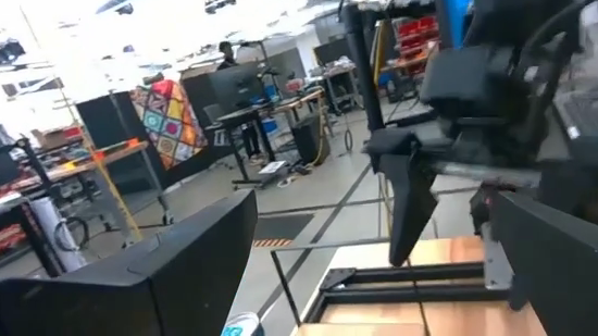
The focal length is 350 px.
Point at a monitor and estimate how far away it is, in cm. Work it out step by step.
Pixel: (236, 82)
Opposite edges: (215, 94), (260, 79)
Apparent size = sqrt((260 - 215)^2 + (94 - 79)^2) = 47 px
True size ≈ 54.3 cm
Distance from the camera = focal length * true size / apparent size = 350 * 54.3 / 47 = 404.4 cm
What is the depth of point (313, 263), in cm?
247.2
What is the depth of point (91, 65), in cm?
479.4
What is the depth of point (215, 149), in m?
5.75
